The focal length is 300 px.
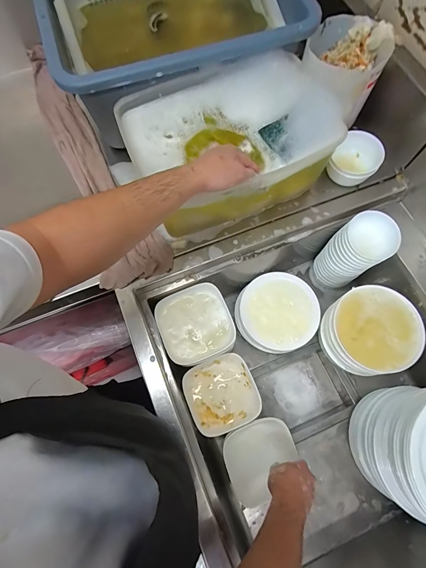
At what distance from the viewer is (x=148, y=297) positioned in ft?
2.023

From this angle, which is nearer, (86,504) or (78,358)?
(86,504)

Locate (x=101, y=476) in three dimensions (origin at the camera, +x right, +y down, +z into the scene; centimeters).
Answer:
(-8.4, 14.5, 22.3)

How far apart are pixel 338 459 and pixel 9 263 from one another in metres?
0.768

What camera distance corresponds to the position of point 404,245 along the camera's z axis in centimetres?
69.1

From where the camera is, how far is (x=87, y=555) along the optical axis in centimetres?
18.1

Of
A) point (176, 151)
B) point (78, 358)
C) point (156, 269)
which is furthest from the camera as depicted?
point (78, 358)

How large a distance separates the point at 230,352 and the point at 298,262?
1.106ft

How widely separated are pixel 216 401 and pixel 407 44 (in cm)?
82.2

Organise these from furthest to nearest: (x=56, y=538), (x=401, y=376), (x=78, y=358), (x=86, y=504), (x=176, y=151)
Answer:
1. (x=78, y=358)
2. (x=401, y=376)
3. (x=176, y=151)
4. (x=86, y=504)
5. (x=56, y=538)

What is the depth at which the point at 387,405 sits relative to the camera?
0.605m

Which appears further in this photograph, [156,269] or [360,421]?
[360,421]

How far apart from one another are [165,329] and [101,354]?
33.5 centimetres

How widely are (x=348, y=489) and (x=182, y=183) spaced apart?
0.746 m

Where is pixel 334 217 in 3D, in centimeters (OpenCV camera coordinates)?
(26.2, -14.5, 64.0)

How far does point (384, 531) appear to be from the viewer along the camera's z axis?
0.629 meters

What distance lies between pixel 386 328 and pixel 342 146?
407mm

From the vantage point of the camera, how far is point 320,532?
635mm

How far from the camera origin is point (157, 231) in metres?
0.612

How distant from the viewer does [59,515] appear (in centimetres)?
18.1

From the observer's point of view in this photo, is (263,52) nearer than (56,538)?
No

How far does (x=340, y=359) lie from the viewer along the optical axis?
64.3 centimetres

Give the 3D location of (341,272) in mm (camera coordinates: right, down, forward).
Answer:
(310, -27, 714)
